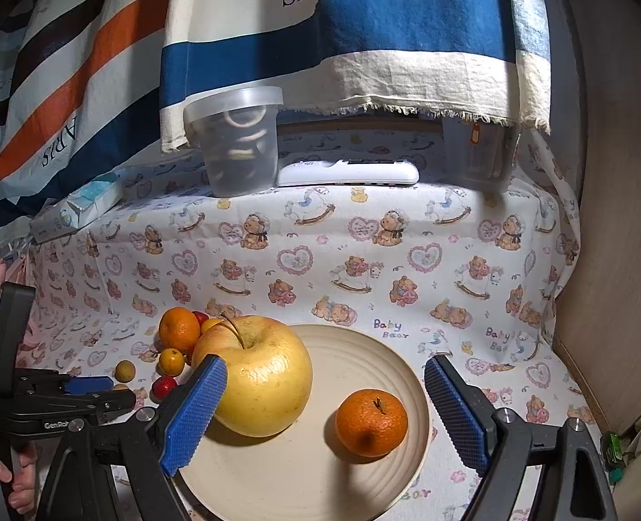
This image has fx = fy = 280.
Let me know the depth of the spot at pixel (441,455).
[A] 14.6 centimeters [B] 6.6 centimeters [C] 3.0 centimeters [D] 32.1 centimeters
A

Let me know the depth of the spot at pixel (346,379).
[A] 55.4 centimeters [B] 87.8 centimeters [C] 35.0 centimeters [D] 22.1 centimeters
D

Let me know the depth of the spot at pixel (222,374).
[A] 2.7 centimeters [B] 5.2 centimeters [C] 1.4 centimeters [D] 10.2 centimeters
D

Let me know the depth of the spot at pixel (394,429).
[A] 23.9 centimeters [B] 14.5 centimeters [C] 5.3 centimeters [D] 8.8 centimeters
B

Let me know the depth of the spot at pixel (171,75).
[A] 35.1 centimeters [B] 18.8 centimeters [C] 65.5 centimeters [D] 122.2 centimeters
B

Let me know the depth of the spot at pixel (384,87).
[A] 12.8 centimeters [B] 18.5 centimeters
B

